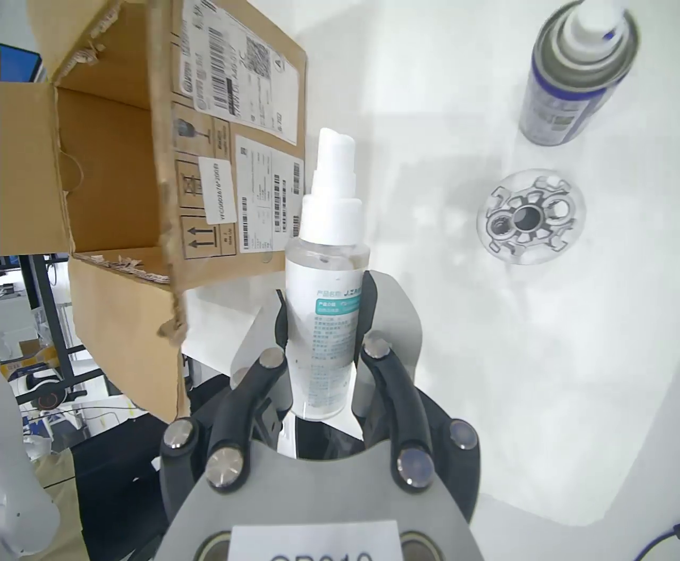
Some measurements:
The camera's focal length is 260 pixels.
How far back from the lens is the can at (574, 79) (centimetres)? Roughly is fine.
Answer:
It's about 10cm away.
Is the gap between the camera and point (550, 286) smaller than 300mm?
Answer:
yes
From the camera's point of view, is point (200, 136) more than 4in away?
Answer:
yes
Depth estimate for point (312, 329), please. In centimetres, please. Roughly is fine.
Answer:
Point (312, 329) sits about 11cm away.
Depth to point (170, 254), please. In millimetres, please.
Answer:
It's roughly 185mm from the lens.
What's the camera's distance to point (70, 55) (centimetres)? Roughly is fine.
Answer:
That's 25cm.
